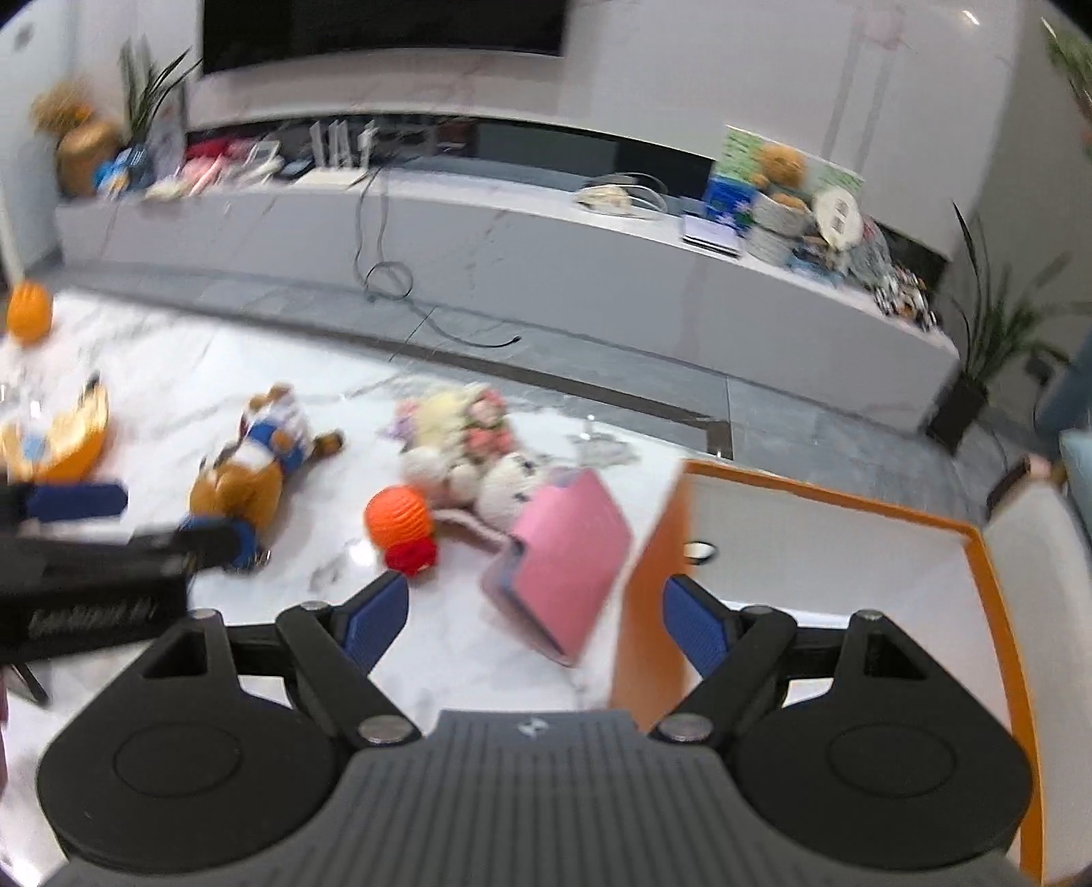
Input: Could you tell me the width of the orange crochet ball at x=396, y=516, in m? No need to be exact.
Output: 0.04 m
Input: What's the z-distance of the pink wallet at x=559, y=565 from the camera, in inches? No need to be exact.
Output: Around 11 in.
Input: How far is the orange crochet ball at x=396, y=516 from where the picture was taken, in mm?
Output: About 284 mm from the camera.
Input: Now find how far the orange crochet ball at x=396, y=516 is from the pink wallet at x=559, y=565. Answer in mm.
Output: Somewhere around 97 mm.
